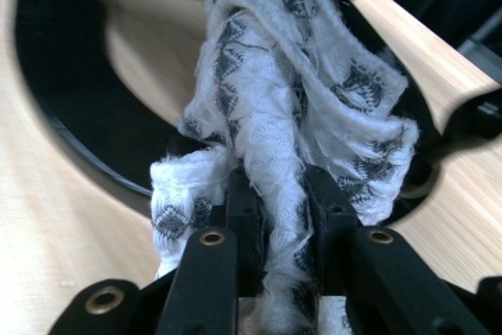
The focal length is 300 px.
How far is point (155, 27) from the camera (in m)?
0.194
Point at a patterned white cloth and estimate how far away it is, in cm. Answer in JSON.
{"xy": [292, 105], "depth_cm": 9.6}
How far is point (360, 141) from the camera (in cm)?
10.0
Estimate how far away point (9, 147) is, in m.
0.119
